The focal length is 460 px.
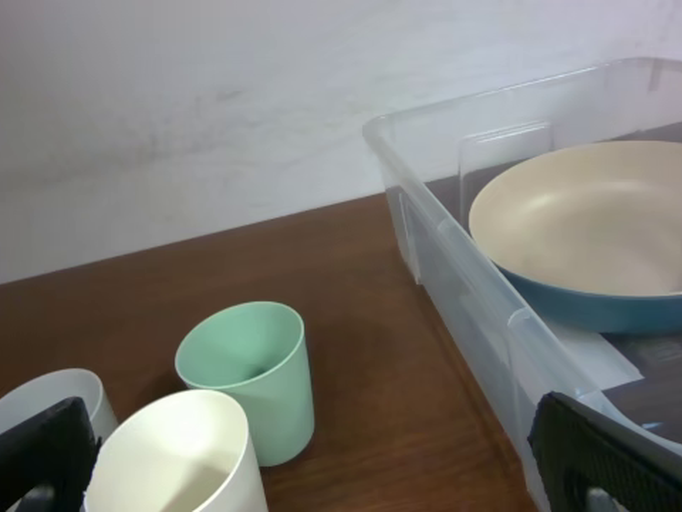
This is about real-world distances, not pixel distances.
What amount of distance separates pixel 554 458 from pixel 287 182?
1.807 ft

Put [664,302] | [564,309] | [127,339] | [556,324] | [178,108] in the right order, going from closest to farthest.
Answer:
[664,302] → [564,309] → [556,324] → [127,339] → [178,108]

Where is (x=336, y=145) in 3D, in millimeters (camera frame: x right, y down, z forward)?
(-7, -143, 600)

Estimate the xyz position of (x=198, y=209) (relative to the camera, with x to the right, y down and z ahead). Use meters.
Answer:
(-0.191, -0.062, 0.609)

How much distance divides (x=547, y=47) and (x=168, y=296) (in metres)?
0.549

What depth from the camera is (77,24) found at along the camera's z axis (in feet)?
1.618

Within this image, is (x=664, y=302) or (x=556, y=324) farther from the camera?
(x=556, y=324)

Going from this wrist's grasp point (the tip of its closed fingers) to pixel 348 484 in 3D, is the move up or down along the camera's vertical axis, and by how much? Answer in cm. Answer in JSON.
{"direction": "down", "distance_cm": 10.2}

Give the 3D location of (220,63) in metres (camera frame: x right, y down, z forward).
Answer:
(-0.141, -0.226, 0.534)

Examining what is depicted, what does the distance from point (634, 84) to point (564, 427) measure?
1.522 feet

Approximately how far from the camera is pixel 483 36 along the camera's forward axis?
0.568 meters

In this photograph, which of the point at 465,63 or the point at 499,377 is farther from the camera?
the point at 465,63

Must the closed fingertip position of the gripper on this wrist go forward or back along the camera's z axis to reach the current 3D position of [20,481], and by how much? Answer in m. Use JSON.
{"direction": "back", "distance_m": 0.025}

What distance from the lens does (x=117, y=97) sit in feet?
1.746

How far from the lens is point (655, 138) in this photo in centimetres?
44.0

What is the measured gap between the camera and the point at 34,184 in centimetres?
56.1

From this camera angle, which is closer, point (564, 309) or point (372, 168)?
point (564, 309)

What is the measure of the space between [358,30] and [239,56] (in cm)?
14.3

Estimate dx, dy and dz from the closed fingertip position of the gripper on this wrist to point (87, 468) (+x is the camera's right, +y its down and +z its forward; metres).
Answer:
(-0.046, 0.009, -0.004)

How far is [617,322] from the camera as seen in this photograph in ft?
0.987

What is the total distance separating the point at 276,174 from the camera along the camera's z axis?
0.604 m

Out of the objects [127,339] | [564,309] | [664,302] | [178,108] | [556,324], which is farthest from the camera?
[178,108]

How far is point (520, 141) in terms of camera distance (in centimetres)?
46.1

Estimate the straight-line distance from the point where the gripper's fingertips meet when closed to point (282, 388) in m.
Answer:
0.171

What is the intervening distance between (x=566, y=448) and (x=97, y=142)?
60.3 cm

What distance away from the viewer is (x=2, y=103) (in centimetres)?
51.5

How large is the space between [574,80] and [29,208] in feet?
2.114
